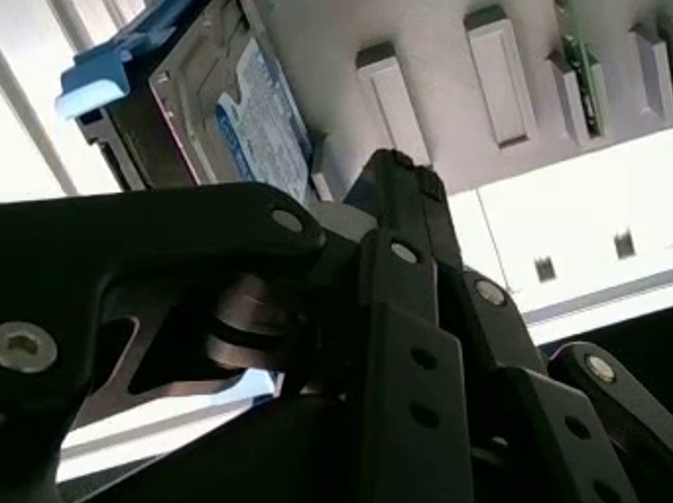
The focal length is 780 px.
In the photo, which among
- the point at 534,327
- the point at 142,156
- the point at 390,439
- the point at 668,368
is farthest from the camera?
the point at 668,368

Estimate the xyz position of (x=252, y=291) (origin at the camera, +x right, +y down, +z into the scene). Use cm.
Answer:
(-1.2, 0.6, 10.9)

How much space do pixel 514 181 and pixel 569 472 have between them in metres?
0.289

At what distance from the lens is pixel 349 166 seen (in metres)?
0.349

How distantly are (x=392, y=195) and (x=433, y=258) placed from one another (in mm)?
21

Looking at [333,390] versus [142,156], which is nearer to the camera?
[333,390]

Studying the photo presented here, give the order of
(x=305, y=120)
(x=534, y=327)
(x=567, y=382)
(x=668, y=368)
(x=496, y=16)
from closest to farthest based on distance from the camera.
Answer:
(x=567, y=382), (x=496, y=16), (x=305, y=120), (x=534, y=327), (x=668, y=368)

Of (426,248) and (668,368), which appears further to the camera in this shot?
(668,368)

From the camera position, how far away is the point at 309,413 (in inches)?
3.49

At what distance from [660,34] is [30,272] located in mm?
294

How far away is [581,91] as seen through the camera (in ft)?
1.029

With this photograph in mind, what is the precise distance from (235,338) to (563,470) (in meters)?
0.050

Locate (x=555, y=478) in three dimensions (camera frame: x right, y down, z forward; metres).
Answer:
(0.024, 0.025, 0.084)

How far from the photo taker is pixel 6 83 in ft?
1.124

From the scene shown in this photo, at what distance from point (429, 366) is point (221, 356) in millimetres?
35

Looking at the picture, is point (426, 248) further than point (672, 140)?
No

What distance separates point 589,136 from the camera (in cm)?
32.2

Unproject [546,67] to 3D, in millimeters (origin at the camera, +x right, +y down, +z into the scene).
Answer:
(88, -77, 325)

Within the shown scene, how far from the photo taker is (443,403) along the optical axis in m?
0.087

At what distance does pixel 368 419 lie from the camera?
0.080 metres

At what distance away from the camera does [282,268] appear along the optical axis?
0.358ft

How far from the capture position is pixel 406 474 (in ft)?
0.245

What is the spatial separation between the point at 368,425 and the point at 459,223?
0.302 metres
